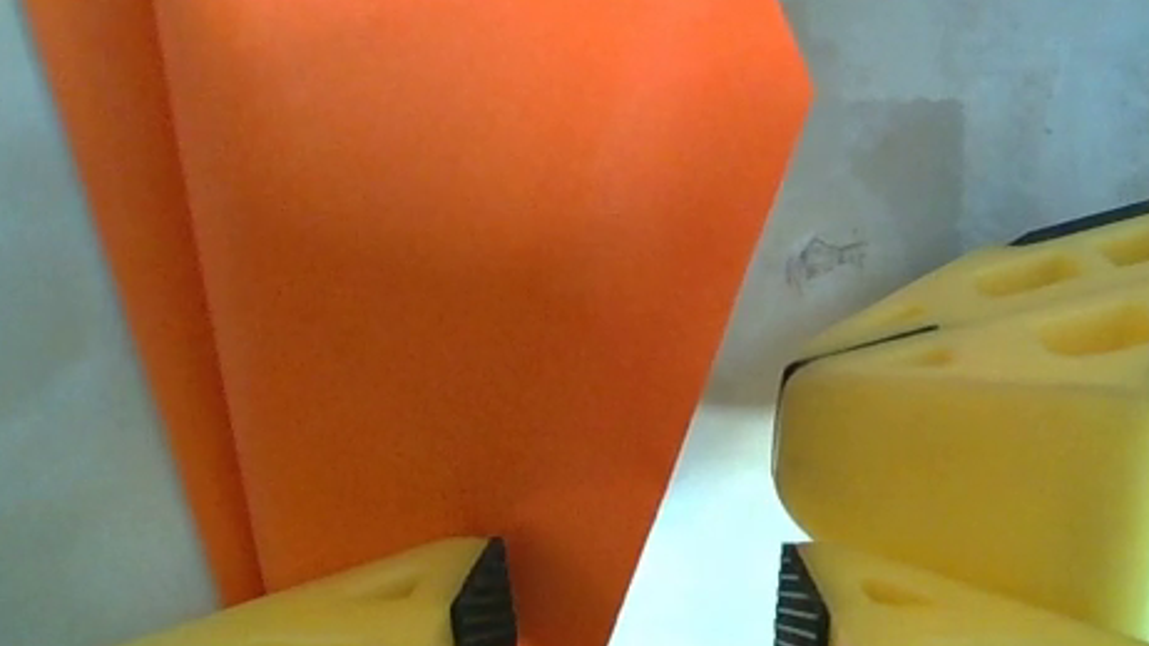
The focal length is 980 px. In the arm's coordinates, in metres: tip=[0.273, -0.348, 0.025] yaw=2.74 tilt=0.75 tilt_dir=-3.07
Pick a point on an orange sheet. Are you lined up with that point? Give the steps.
Orange sheet: pixel (481, 70)
Spot straight below the gripper: (595, 558)
Error right in the picture: about -0.012 m
Error up in the picture: about 0.048 m
Picture right, in the arm's axes = (cos(yaw), sin(yaw)) = (cos(2.74), sin(2.74)) = (-0.920, 0.391)
Picture up, in the arm's axes = (-sin(yaw), cos(yaw)) = (-0.391, -0.920)
Move = error right * picture right + error up * picture up = -0.012 * (-0.920, 0.391) + 0.048 * (-0.391, -0.920) = (-0.008, -0.049) m
Goal = tip + move = (0.273, -0.348) + (-0.008, -0.049) = (0.265, -0.397) m
Length of the move = sqrt((-0.008)^2 + (-0.049)^2) = 0.050 m
Lined up (within 0.02 m)? 0.050 >= 0.02, so no
